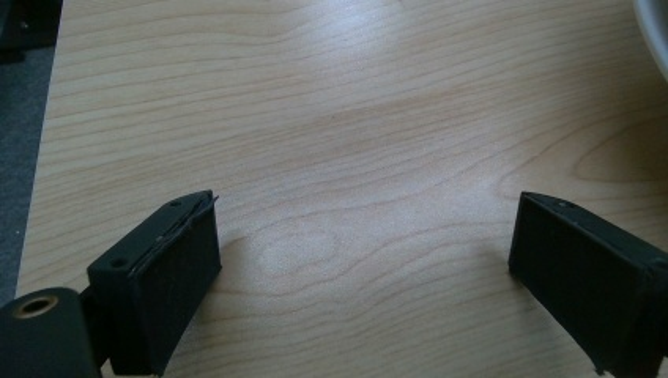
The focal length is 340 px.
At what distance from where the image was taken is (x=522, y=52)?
0.140 metres

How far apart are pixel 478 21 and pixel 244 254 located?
137 mm

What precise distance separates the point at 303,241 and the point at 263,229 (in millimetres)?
13

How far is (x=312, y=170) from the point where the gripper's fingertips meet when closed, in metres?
0.022

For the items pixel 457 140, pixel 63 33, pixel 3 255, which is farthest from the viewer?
pixel 3 255

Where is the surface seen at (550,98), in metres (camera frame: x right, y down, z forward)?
(0.082, -0.035, 0.129)

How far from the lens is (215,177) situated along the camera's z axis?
4.48 inches

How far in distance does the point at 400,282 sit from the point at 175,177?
0.080 metres

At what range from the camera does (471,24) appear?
14.8cm

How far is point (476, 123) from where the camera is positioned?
0.406 feet

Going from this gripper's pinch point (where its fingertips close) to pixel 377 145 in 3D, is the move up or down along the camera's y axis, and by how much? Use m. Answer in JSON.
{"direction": "up", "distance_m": 0.023}

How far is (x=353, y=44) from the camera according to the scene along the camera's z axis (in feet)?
0.465

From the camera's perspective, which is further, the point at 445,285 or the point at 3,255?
the point at 3,255

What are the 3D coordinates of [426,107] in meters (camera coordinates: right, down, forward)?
(0.034, -0.030, 0.127)

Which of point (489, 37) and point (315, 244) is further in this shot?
point (489, 37)

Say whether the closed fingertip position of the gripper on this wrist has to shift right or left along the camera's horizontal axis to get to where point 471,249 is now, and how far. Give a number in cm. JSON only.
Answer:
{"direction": "right", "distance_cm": 3.2}

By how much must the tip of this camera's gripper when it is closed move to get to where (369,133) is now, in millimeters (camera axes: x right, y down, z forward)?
(3, -27, 8)

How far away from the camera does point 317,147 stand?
0.119 metres

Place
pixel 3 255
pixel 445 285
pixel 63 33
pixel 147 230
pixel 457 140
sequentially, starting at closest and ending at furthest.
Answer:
pixel 147 230
pixel 445 285
pixel 457 140
pixel 63 33
pixel 3 255

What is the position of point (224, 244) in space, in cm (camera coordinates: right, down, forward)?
(-3.3, 1.7, 10.4)

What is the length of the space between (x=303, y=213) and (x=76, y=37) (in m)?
0.128

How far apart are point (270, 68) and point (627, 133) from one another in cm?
13.5

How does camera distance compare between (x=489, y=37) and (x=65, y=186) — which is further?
(x=489, y=37)

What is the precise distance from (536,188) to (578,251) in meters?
0.048

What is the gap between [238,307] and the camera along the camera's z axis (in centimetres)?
9.5

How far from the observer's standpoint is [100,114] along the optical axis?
0.412ft

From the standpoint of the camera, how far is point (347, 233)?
0.105 metres
